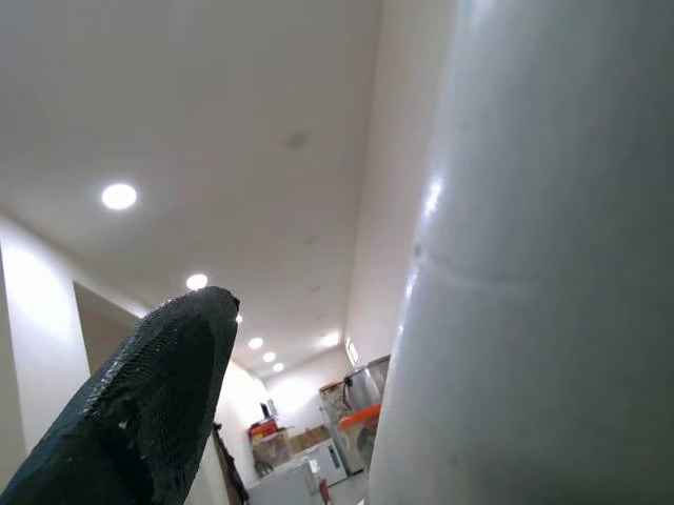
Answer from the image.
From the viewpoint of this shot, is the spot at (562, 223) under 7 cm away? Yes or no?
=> No
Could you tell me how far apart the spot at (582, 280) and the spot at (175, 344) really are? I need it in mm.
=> 87 mm
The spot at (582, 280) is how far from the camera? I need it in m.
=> 0.097 m
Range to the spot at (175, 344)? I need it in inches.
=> 2.9 in
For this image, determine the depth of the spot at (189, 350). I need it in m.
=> 0.077 m
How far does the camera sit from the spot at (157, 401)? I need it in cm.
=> 6.8 cm
